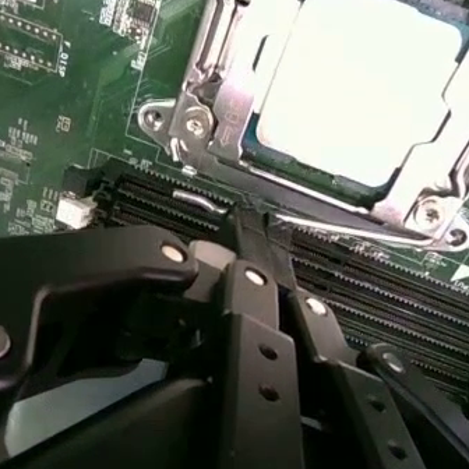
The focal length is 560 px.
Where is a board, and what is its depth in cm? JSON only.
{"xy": [14, 30], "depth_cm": 15.2}
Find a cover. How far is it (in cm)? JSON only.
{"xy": [218, 43], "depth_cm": 14.0}
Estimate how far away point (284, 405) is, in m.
0.081
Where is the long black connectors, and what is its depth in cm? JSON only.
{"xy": [392, 307], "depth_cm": 17.3}
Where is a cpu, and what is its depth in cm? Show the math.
Position in the image: (358, 78)
Edge pixels: (329, 172), (395, 2)
Span in pixels = √((395 - 329)² + (172 - 2)²) = 182 px
True span ≈ 4.3 cm
Depth = focal length × true span / span in pixels = 560 × 4.3 / 182 = 13.2 cm
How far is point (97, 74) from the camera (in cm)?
15.5
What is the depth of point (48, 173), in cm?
17.3
